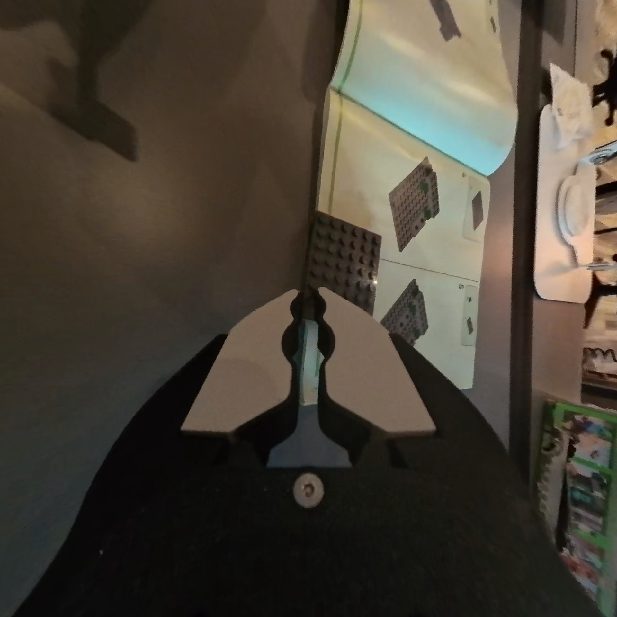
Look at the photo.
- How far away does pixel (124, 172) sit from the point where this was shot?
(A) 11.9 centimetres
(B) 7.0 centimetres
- (A)
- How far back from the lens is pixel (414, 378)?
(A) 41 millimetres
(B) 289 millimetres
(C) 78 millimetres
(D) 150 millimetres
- (C)
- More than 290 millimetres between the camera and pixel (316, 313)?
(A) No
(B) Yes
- (A)
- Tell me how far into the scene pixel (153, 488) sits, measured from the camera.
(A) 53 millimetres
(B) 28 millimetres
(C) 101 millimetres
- (A)
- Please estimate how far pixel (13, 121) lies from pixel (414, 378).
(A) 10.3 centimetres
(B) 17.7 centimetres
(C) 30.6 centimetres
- (B)
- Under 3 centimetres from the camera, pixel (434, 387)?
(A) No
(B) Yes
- (A)
